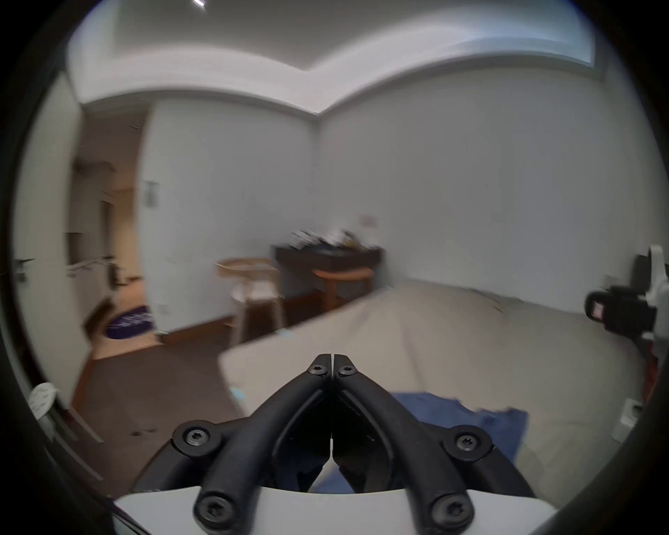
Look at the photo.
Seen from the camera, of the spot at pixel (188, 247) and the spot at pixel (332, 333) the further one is the spot at pixel (188, 247).
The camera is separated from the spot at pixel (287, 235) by 2.13 meters.
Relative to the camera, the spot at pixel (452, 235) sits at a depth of 1.30 meters.
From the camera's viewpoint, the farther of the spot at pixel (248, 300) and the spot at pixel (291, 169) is the spot at pixel (291, 169).
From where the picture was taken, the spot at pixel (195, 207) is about 1.41 meters away.
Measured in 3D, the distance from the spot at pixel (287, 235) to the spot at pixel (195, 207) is 1.02 meters.
